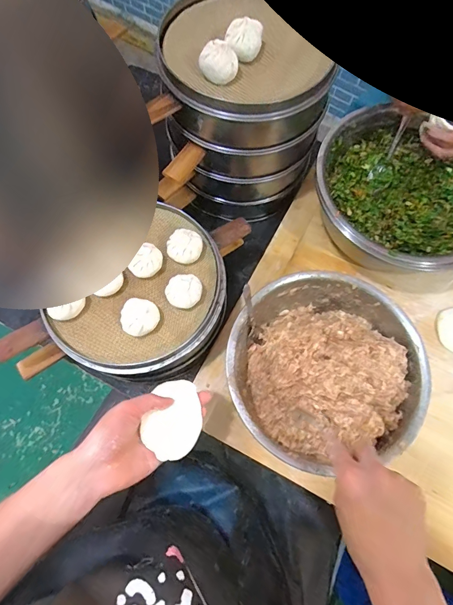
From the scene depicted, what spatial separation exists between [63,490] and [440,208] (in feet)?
2.07

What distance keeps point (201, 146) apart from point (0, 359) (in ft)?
1.33

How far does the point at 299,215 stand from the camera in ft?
2.14

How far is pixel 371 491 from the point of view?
0.31m

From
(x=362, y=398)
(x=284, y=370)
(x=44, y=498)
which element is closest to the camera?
(x=44, y=498)

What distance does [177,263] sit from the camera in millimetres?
515

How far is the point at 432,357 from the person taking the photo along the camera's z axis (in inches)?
22.26

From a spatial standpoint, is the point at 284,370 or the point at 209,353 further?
the point at 209,353

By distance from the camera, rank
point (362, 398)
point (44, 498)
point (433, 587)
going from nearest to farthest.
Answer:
point (433, 587) < point (44, 498) < point (362, 398)

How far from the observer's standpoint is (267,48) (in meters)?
0.49

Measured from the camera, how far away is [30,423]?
1.23m

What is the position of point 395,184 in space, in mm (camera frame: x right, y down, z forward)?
(287, -200, 608)

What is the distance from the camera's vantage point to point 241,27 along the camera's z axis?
1.528ft

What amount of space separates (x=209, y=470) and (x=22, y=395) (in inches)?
40.67

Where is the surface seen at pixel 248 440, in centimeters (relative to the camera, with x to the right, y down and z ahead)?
(3.2, 20.3, 52.7)

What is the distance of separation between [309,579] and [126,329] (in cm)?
40.9

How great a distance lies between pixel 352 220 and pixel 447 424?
0.35m

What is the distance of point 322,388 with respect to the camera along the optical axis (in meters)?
0.48

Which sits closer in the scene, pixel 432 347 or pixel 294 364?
pixel 294 364

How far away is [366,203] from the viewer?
57.6 centimetres

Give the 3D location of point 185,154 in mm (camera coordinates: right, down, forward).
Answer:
(-58, -213, 515)

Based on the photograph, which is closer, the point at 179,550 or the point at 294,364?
the point at 179,550

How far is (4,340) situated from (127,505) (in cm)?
27.4
